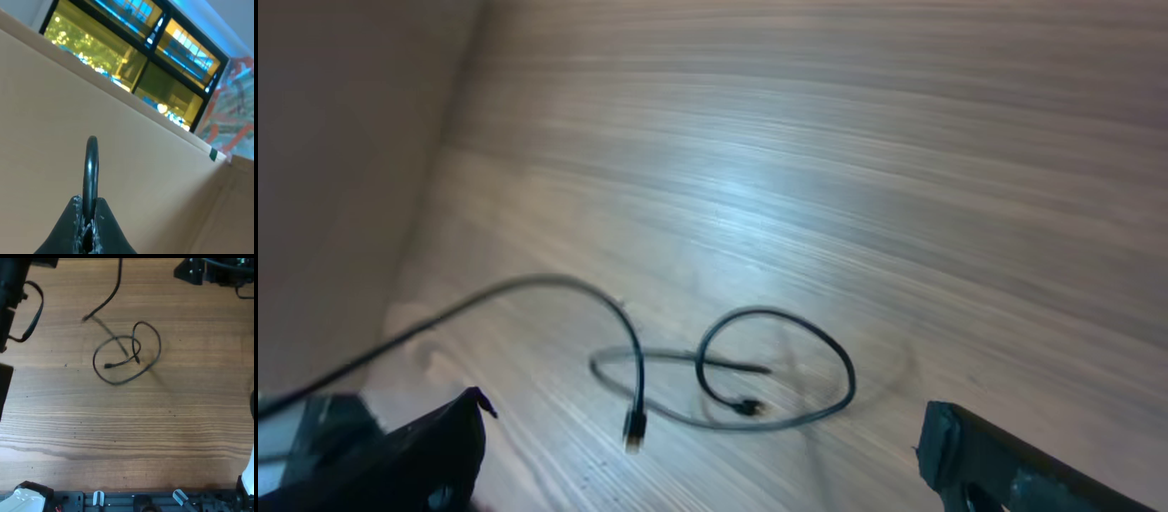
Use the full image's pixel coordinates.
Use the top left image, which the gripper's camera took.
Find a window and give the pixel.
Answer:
(147,64)

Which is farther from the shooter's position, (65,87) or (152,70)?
(152,70)

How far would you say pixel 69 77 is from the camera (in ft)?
1.716

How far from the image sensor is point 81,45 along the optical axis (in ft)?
7.744

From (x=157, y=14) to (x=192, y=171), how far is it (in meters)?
2.334

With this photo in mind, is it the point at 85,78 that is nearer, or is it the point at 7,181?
the point at 7,181

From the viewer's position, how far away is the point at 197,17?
268.8 centimetres

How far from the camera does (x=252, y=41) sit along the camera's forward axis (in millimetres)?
2798

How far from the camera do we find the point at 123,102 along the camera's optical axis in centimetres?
63.5

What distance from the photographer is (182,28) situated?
2.885 m

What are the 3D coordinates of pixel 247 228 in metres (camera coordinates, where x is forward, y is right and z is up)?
(0.890, 0.426, -0.363)

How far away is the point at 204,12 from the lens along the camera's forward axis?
257.5 cm

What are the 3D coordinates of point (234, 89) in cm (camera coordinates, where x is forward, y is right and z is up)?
(307.4, 131.3, 46.9)

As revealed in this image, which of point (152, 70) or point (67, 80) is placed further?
point (152, 70)

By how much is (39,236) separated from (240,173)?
2.597 ft

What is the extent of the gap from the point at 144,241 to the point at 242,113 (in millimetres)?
2459

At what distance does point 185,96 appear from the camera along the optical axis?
3207mm

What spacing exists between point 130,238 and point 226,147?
7.661 feet
